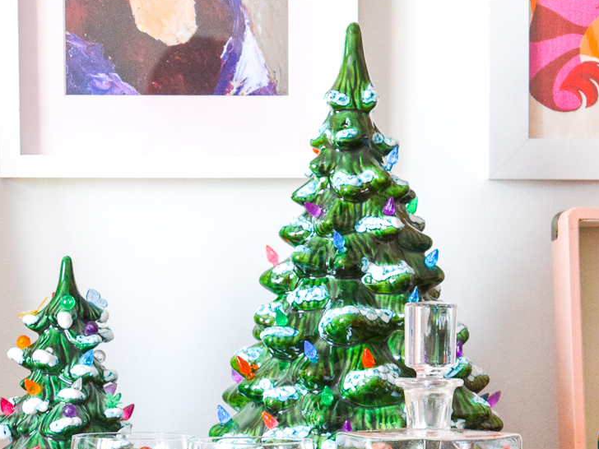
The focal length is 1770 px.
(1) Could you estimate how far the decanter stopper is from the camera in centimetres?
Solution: approx. 138 centimetres
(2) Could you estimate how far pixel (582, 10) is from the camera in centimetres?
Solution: approx. 168 centimetres
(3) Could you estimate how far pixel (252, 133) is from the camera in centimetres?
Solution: approx. 167 centimetres
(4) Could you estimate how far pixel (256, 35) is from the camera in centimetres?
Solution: approx. 167 centimetres
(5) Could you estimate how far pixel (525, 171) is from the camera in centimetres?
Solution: approx. 168 centimetres
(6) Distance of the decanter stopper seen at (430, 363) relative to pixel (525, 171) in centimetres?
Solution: approx. 37 centimetres
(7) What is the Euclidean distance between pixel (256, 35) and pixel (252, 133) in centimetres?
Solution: approx. 9 centimetres
